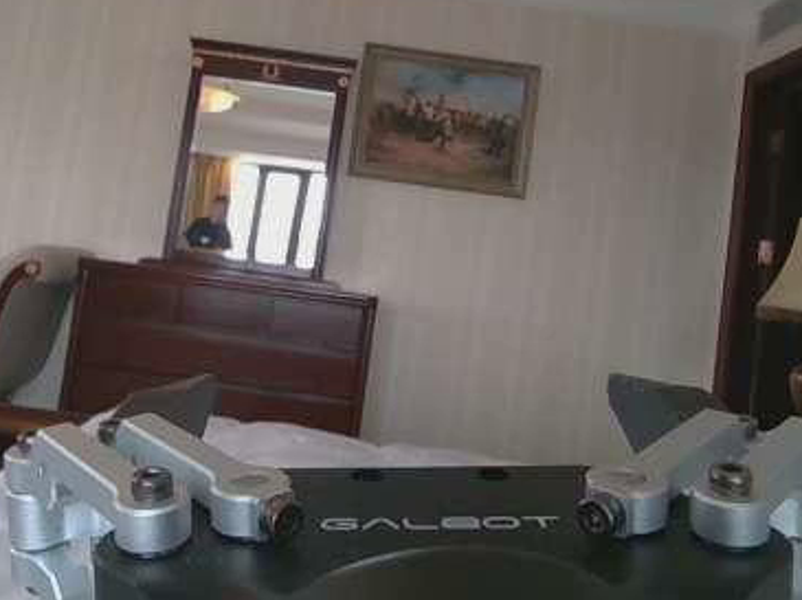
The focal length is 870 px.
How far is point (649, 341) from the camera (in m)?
3.896
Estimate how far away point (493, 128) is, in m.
3.952
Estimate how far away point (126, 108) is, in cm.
389.5
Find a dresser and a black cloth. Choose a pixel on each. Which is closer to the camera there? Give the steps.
Dresser: pixel (286, 346), depth ≈ 337.1 cm
Black cloth: pixel (203, 236), depth ≈ 382.2 cm
Compare the depths: 337.1 < 382.2
Closer: dresser
